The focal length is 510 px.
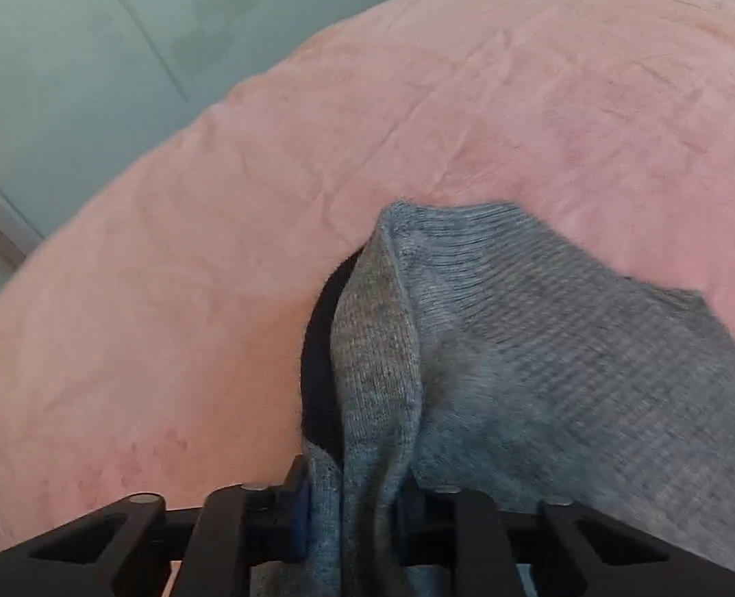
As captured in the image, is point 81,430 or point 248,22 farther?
point 248,22

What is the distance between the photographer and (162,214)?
36.3 centimetres

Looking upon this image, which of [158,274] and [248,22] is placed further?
[248,22]

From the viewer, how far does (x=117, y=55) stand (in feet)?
1.858

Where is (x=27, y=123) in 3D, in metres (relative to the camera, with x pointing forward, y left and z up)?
(0.530, 0.435, 0.241)

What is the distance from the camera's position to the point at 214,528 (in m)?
0.075

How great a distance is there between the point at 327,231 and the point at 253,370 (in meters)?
0.091

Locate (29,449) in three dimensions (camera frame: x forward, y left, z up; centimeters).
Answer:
(25.4, 20.8, -8.7)

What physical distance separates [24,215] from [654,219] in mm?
710

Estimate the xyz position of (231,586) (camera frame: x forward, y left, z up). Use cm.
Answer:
(5.9, 1.8, -3.8)

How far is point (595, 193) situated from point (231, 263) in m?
0.209

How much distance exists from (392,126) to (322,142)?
5.1cm

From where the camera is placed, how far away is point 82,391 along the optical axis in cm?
26.9

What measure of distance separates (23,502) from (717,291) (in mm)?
380

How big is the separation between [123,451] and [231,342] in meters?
0.081

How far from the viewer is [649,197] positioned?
23.7 cm

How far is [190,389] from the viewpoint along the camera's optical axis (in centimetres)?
24.4

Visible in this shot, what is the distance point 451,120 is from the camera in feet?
1.065

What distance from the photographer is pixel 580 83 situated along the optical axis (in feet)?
1.025

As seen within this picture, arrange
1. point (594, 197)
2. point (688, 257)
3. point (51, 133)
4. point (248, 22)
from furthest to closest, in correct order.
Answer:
1. point (248, 22)
2. point (51, 133)
3. point (594, 197)
4. point (688, 257)

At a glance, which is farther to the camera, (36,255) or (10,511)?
(36,255)

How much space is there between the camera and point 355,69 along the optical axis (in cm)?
41.4

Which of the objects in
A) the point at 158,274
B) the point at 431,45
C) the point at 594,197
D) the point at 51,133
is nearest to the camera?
the point at 594,197
